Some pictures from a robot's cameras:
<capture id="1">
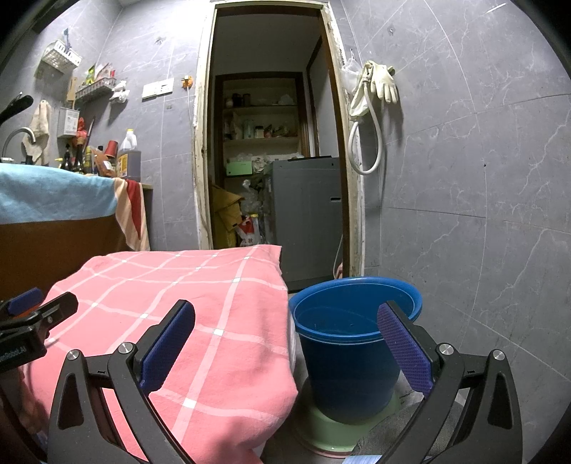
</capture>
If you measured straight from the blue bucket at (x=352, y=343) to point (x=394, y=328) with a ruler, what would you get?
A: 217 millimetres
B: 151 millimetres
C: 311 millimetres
A: 217 millimetres
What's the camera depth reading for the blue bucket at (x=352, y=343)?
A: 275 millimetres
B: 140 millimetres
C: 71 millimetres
A: 275 millimetres
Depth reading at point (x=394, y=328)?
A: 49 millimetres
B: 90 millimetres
B: 90 millimetres
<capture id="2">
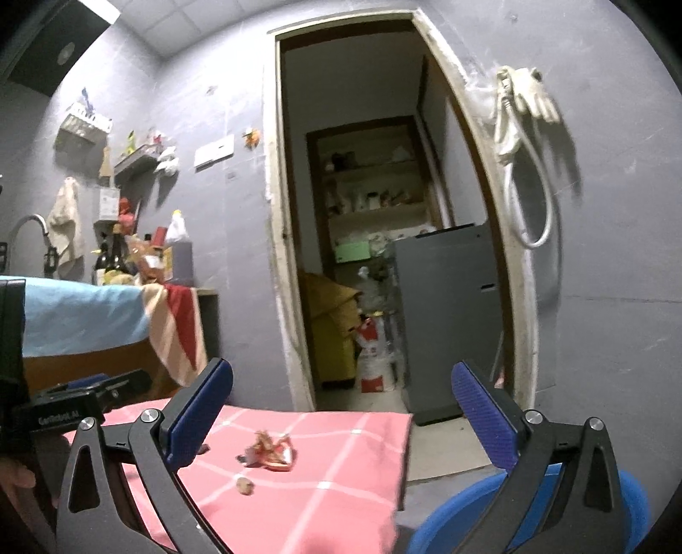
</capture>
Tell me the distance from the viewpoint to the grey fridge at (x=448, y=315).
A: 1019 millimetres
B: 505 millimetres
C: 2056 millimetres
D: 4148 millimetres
A: 1019 millimetres
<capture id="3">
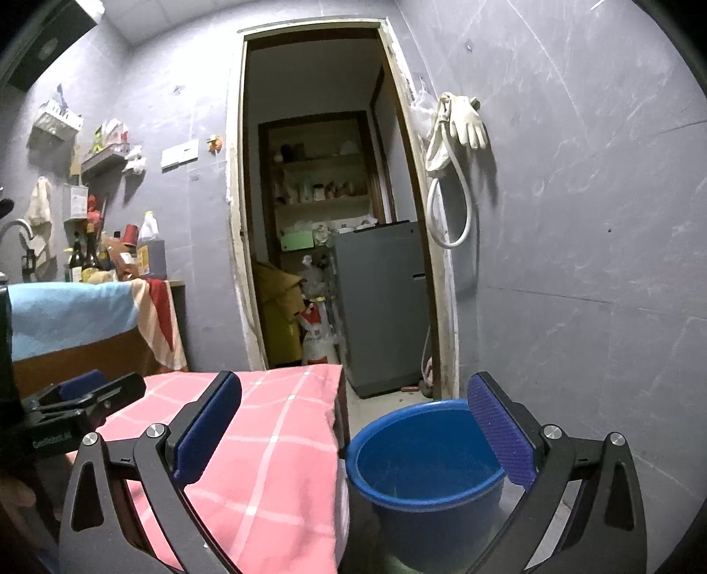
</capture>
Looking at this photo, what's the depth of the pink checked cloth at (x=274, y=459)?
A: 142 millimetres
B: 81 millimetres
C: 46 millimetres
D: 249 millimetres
D: 249 millimetres
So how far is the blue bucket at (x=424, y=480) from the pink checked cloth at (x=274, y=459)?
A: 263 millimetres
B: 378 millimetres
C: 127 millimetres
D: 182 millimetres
B: 378 millimetres
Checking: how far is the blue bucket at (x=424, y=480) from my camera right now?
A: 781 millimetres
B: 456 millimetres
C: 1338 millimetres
B: 456 millimetres
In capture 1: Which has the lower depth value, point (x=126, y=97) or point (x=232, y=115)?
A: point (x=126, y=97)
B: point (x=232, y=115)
A: point (x=126, y=97)
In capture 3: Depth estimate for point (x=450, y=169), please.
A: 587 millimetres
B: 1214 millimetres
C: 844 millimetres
C: 844 millimetres
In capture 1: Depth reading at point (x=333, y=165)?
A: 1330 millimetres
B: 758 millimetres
A: 1330 millimetres
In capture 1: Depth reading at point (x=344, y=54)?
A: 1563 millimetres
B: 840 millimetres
B: 840 millimetres
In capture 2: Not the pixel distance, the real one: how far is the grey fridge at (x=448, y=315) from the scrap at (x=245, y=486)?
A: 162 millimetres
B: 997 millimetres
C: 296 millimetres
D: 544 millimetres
B: 997 millimetres
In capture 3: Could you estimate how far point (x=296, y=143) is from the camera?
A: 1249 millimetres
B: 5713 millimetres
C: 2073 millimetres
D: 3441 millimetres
C: 2073 millimetres
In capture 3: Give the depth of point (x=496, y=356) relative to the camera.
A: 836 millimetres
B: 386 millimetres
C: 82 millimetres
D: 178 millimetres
A: 836 millimetres
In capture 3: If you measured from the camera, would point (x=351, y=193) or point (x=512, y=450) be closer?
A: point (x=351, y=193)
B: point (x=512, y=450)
B: point (x=512, y=450)
